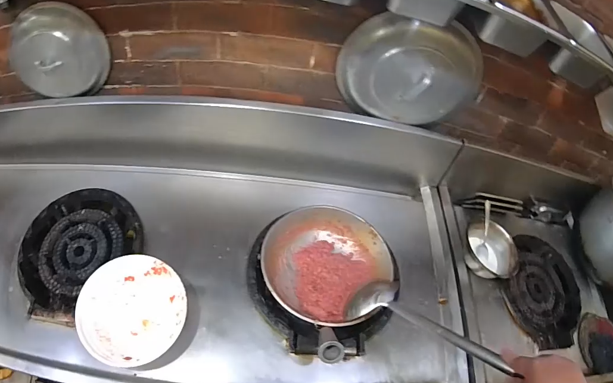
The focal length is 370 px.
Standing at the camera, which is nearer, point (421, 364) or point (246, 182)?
point (421, 364)

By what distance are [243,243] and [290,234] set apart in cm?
11.1

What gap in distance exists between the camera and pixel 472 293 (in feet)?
2.670

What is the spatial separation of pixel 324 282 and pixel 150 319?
36.9 centimetres

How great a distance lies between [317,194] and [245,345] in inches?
15.91

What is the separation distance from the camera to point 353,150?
983 mm

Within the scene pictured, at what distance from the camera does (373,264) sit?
2.577ft

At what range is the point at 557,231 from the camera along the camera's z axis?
102.7 centimetres

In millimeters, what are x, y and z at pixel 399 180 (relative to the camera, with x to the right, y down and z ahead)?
(259, -36, 1012)

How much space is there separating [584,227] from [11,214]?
1.625 metres

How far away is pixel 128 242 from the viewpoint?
763 mm

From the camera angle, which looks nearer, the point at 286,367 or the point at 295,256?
the point at 286,367

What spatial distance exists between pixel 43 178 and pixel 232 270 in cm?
56.4

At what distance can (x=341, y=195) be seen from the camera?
2.991 feet

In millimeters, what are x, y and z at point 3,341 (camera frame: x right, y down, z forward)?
(-689, 292, 560)

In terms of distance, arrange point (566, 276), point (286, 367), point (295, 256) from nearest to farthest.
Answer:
point (286, 367) → point (295, 256) → point (566, 276)

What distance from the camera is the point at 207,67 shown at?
818 millimetres

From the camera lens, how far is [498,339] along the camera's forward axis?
74.4 cm

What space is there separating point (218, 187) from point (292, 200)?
187 millimetres

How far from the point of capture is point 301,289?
0.742 m

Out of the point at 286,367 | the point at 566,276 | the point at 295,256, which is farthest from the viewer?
the point at 566,276

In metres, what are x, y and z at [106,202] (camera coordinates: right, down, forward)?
(-0.496, 0.009, 0.816)

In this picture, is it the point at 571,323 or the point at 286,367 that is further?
the point at 571,323
